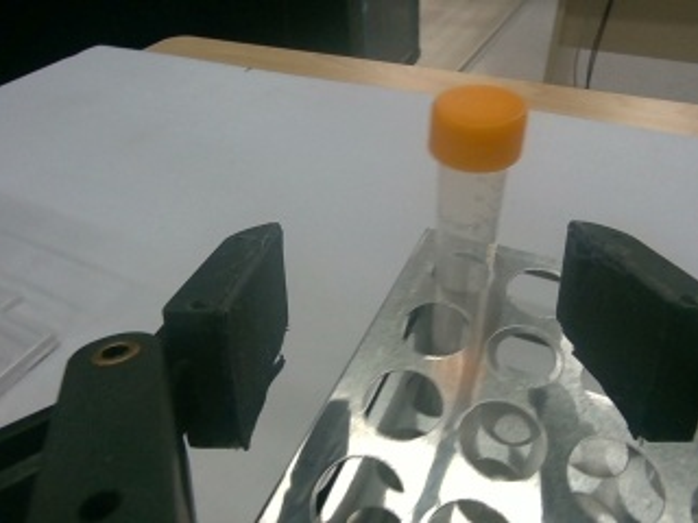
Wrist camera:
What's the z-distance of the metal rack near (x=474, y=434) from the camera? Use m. The depth is 0.102 m.
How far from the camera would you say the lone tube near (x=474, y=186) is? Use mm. Maybe 106 mm.
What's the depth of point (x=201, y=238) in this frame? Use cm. Its depth is about 28.0 cm.
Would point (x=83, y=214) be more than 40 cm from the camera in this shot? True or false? false
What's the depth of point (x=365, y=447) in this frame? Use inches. Depth: 4.1 in.
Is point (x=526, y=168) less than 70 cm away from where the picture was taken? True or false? true
